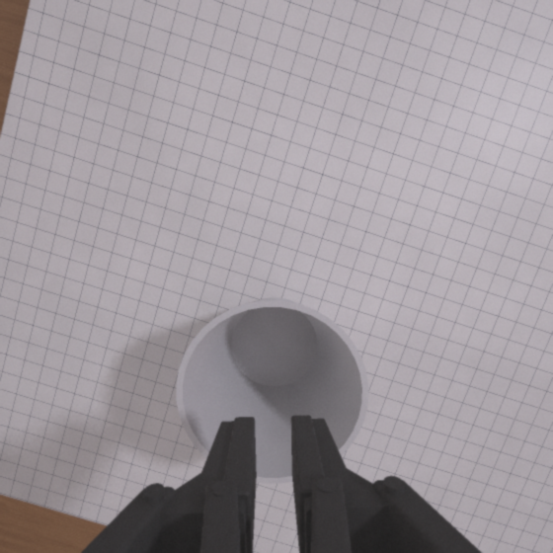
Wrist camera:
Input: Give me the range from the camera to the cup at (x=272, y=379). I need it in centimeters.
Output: 25.3 cm
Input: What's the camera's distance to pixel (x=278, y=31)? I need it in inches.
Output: 9.0 in
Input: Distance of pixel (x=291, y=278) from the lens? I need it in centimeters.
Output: 24.8 cm
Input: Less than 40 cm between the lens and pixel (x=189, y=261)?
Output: yes
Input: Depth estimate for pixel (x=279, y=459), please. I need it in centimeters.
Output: 19.3 cm
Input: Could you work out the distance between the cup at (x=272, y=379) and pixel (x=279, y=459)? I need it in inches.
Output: 2.6 in
